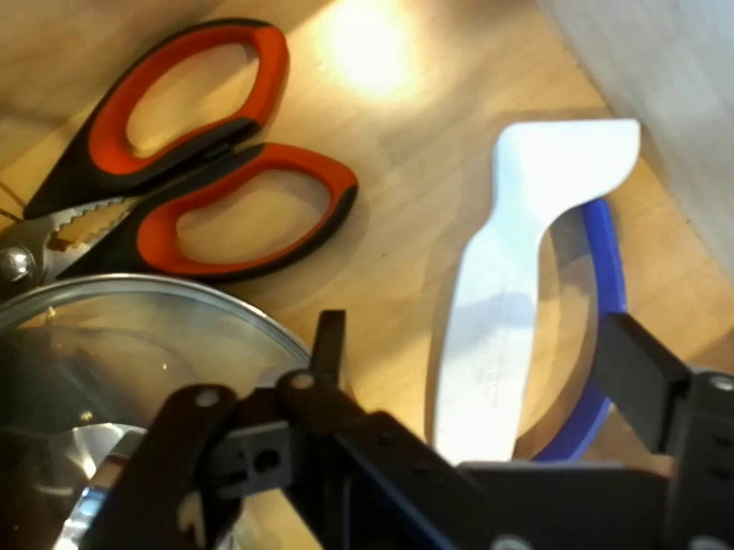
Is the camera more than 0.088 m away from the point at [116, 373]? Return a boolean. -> true
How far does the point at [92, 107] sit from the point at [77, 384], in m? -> 0.109 m
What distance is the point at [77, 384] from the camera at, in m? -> 0.207 m
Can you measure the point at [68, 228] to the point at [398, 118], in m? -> 0.135 m
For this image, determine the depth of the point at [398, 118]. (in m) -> 0.220 m
